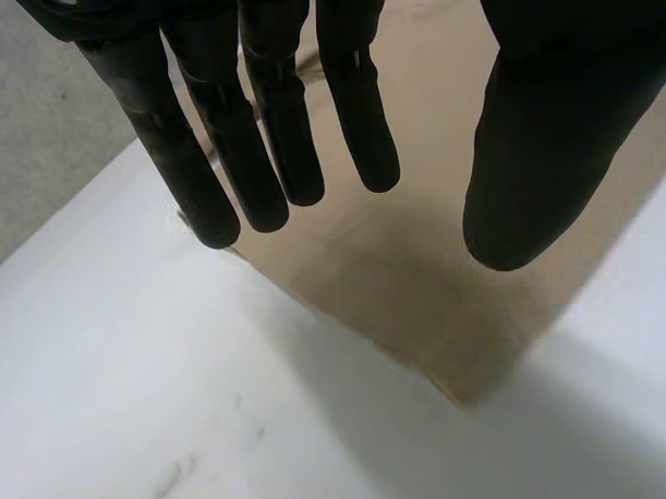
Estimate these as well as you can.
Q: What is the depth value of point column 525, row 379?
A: The z-distance from the camera to point column 525, row 379 is 5.7 inches.
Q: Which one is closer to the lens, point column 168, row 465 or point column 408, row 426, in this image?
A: The nearer to the camera, of point column 168, row 465 and point column 408, row 426, is point column 408, row 426.
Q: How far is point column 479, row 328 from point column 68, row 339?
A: The 3D distance between point column 479, row 328 and point column 68, row 339 comes to 12.8 inches.
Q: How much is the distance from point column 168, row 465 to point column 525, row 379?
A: Straight-line distance, point column 168, row 465 to point column 525, row 379: 6.6 inches.
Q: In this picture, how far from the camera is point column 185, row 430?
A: The photo places point column 185, row 430 at a depth of 8.3 inches.
